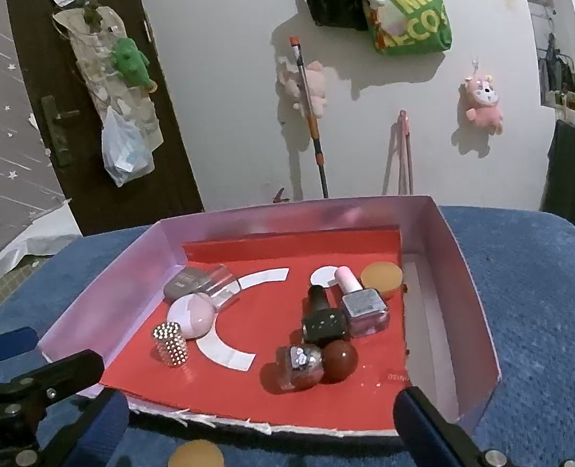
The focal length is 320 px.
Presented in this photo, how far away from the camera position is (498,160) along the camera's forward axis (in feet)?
4.064

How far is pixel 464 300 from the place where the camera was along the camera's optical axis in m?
0.187

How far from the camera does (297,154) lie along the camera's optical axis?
149.3 cm

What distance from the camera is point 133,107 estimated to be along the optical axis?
115.4 cm

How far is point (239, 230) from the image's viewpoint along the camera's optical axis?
0.362 meters

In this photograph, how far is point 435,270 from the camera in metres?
0.278

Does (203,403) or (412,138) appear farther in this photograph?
(412,138)

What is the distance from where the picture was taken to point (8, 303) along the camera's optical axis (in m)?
0.432

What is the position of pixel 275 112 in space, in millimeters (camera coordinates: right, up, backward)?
(-43, 563, -1415)

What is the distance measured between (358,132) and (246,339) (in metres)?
1.288

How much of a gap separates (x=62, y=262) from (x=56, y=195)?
38.5 cm

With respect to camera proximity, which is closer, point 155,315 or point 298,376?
point 298,376

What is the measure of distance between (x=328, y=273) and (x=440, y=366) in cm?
15.1

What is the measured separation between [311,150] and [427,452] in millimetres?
1470

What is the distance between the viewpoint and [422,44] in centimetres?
101.1

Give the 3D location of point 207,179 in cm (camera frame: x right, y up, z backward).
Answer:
(-41.7, 29.9, -167.0)

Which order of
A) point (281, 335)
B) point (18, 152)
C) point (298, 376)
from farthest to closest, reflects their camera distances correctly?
point (18, 152) → point (281, 335) → point (298, 376)

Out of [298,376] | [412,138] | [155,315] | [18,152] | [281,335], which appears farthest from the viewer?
[412,138]

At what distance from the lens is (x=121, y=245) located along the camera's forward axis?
51.9cm

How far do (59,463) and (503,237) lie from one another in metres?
0.439

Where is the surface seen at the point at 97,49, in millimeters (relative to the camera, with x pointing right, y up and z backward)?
(-691, 763, -942)

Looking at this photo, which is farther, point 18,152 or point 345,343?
point 18,152

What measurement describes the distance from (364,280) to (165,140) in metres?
1.410
